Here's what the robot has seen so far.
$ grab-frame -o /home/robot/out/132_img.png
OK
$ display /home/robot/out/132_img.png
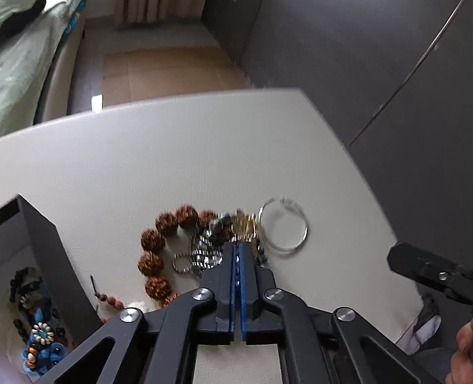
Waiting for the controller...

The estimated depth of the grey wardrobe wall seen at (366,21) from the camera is 0.437 meters.
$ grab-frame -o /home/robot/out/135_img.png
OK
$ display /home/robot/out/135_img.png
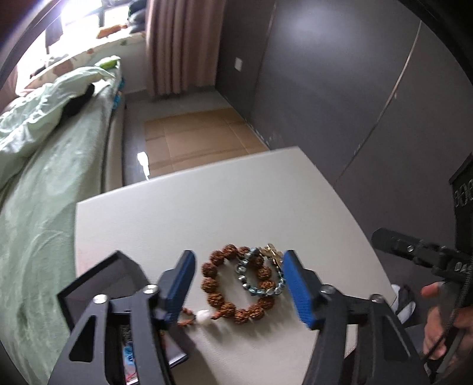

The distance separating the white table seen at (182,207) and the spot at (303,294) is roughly 0.206 meters.
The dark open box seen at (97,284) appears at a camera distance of 0.140 meters.
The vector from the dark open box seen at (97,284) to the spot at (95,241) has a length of 0.077 meters.
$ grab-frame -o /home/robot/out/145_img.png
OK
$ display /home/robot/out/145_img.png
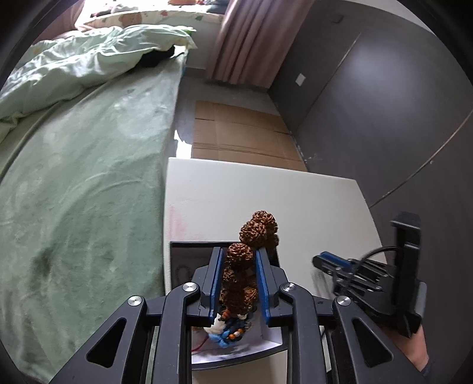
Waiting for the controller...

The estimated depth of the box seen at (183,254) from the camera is 0.150 meters.
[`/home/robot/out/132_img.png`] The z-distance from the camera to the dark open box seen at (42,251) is 0.096 meters.
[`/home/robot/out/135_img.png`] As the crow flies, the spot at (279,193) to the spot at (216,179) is 0.102 meters.
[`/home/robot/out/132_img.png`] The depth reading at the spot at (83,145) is 0.189 meters.
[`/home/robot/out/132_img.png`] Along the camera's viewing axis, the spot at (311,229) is 0.213 meters out.
